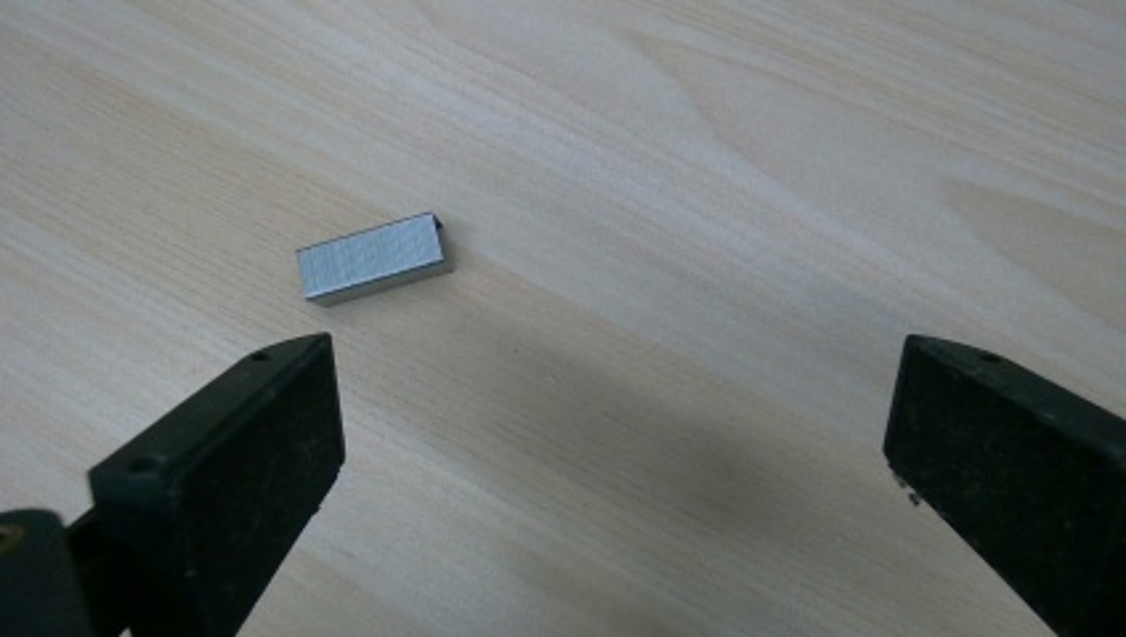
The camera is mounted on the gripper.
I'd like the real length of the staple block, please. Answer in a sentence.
I'd say 3 cm.
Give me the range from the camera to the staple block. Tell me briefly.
Approximately 13 cm.
